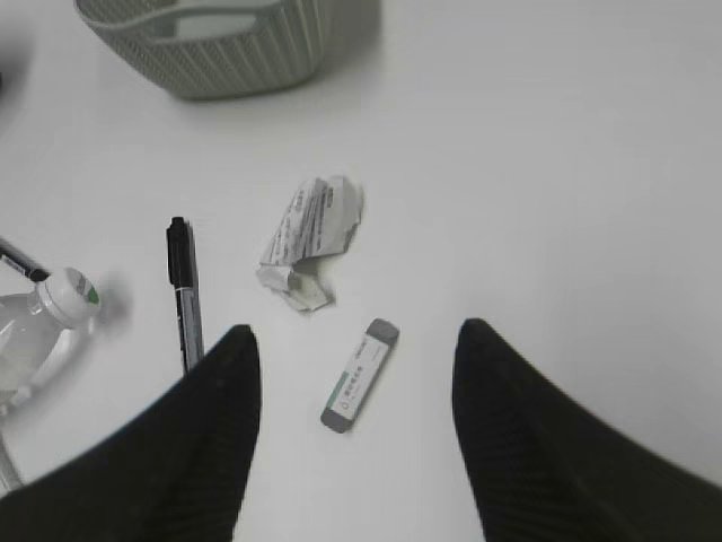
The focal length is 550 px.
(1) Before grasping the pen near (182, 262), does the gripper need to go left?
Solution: yes
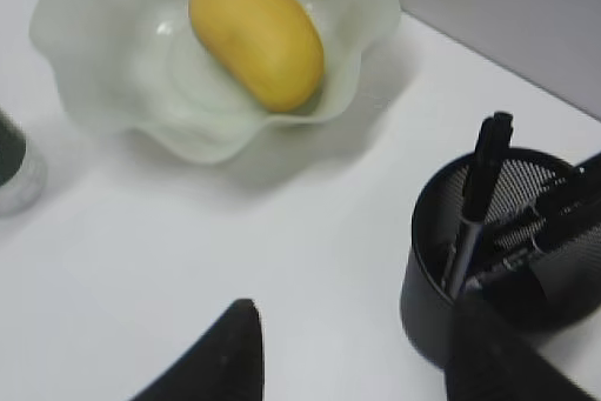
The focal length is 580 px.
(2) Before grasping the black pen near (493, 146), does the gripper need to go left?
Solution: no
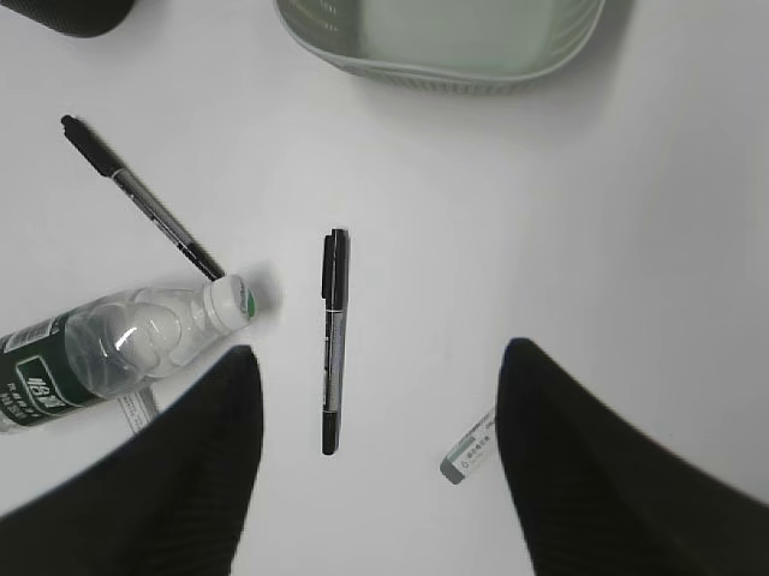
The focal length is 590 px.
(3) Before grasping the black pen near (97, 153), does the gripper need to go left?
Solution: yes
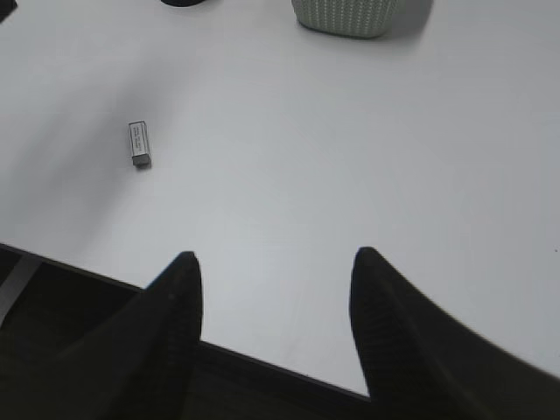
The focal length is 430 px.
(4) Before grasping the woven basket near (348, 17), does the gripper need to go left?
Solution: no
